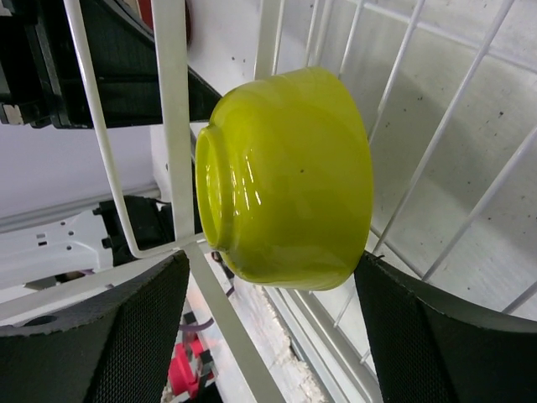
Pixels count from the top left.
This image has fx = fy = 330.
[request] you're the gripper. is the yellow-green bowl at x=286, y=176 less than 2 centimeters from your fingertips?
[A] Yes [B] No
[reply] [B]
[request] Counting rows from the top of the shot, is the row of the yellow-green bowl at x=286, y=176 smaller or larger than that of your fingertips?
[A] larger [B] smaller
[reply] [B]
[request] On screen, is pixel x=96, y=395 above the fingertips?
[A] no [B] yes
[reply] [A]
